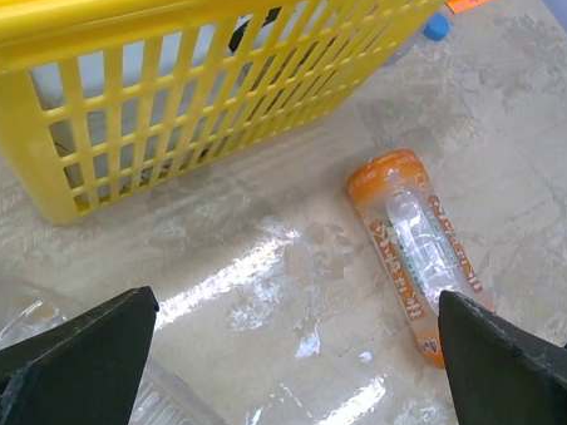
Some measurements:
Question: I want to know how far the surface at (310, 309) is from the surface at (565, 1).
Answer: Approx. 609 millimetres.

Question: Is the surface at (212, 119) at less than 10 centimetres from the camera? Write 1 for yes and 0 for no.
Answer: 0

